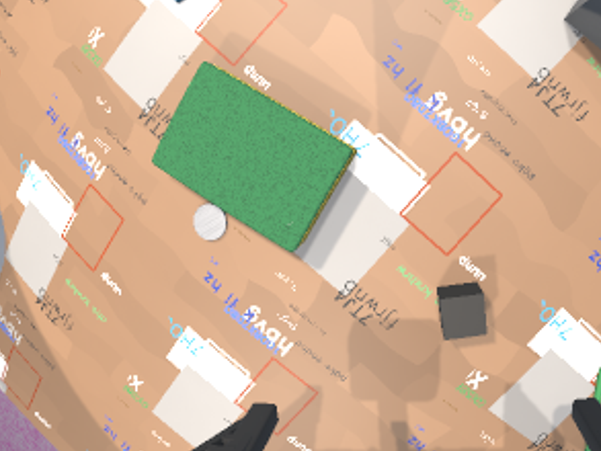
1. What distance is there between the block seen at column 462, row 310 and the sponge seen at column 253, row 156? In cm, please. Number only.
13.1
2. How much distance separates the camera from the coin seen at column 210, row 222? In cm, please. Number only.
26.9
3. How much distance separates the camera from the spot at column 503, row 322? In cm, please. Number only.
24.3
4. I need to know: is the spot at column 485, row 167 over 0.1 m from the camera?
Yep.
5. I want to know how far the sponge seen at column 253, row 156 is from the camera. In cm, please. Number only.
23.3
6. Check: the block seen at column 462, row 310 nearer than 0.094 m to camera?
Nope.
